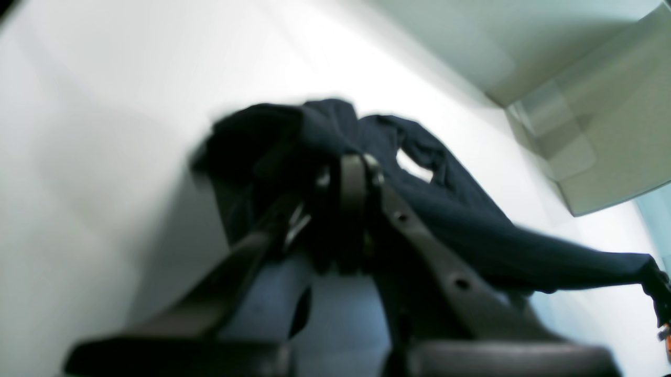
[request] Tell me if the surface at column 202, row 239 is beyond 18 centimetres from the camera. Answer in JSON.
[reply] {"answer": true}
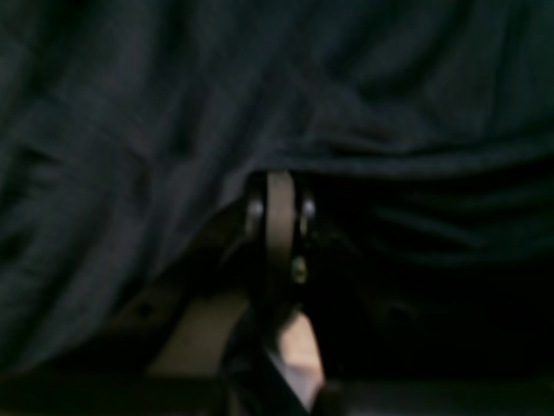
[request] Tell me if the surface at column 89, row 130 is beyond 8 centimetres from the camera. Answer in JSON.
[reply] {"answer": true}
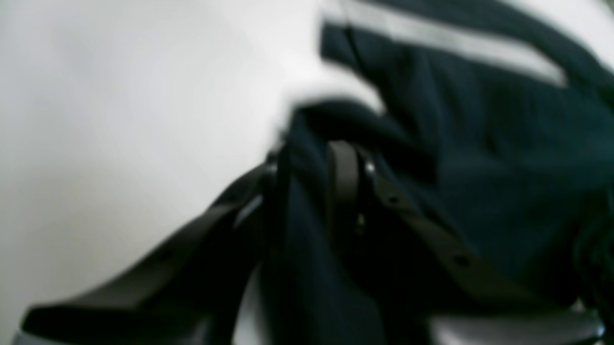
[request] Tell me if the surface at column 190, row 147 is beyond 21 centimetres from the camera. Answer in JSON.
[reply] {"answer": false}
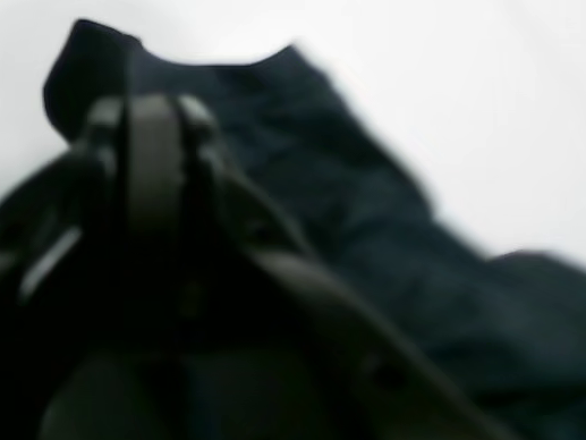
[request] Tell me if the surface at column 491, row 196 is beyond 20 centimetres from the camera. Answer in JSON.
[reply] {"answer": true}
